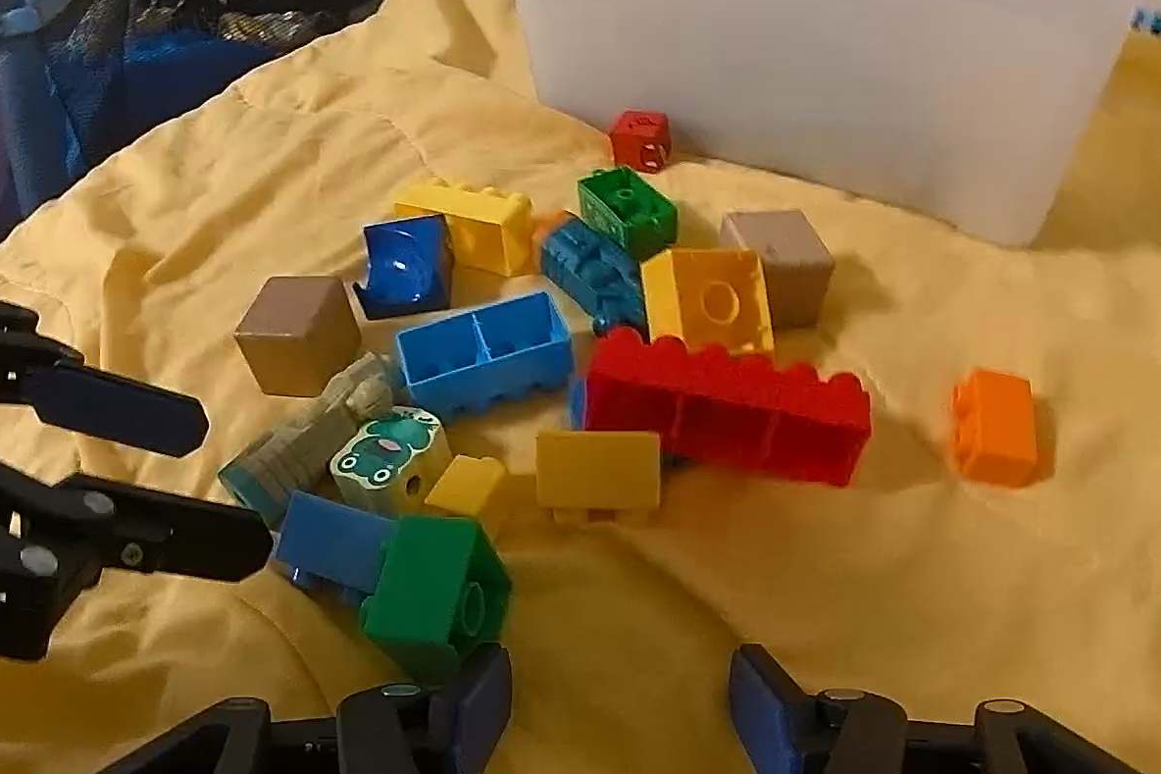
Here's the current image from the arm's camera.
**How far should the jaws open to grab the blue block at column 477, row 359? Measure in centimeters. A rough figure will do.**
Somewhere near 3 cm.

**how long is the thing, the blue block at column 477, row 359
Measure in centimeters. A rough figure will do.**
Around 5 cm, longest side.

**Measure how far the blue block at column 477, row 359 and the orange block at column 994, row 408 are from each other. Measure in centimeters. A rough figure will do.**
They're about 15 cm apart.

